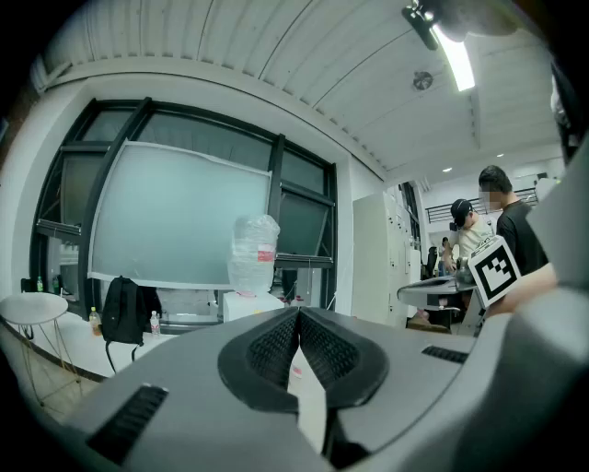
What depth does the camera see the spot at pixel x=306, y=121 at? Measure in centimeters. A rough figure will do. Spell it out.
One hundred thirty-nine centimetres.

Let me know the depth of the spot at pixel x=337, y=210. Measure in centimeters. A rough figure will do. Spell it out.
One hundred eighty-five centimetres.

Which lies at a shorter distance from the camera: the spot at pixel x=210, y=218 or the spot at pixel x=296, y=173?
The spot at pixel x=210, y=218.

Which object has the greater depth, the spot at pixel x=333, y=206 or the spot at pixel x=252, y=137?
The spot at pixel x=333, y=206.

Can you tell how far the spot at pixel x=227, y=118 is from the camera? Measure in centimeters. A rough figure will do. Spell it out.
One hundred twenty-three centimetres.

